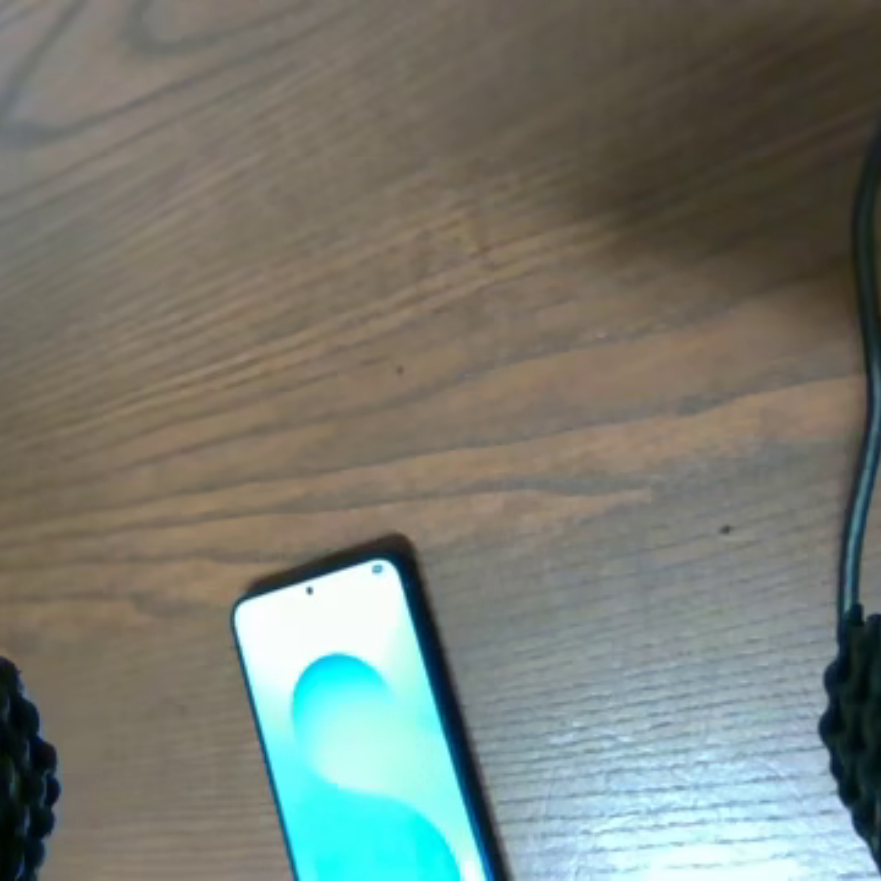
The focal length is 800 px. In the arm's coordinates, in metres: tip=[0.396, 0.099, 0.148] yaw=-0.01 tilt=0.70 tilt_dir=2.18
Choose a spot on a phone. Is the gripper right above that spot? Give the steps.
Phone: pixel (375, 781)
Spot straight below the gripper: (645, 615)
Gap right in the image ≈ -0.087 m
Gap up in the image ≈ -0.058 m
Image right, in the arm's axes = (cos(yaw), sin(yaw)) = (cos(-0.01), sin(-0.01)) = (1.000, -0.010)
Image up, in the arm's axes = (-sin(yaw), cos(yaw)) = (0.010, 1.000)
Move = gap right × image right + gap up × image up = -0.087 × (1.000, -0.010) + (-0.058) × (0.010, 1.000) = (-0.088, -0.057) m
New position = tip + move = (0.396, 0.099) + (-0.088, -0.057) = (0.308, 0.042) m
Distance to move = √((-0.088)² + (-0.057)²) = 0.105 m
Lined up (within 0.02 m)? 0.105 ≥ 0.02, so no
